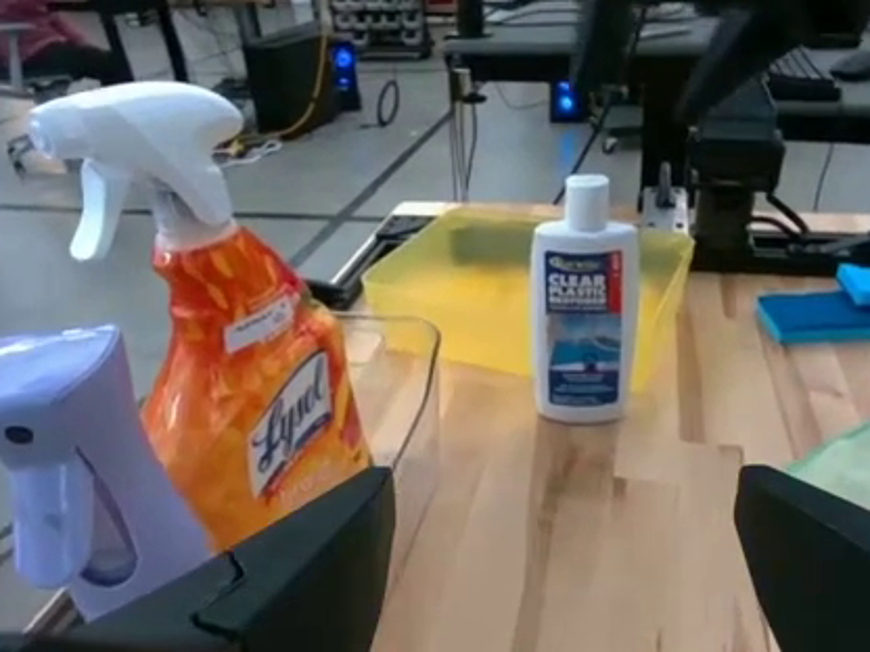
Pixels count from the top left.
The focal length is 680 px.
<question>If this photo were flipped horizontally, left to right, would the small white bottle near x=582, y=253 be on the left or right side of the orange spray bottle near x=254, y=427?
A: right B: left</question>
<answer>B</answer>
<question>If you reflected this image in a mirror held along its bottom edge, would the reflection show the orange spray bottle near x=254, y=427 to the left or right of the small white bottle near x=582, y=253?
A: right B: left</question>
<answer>B</answer>
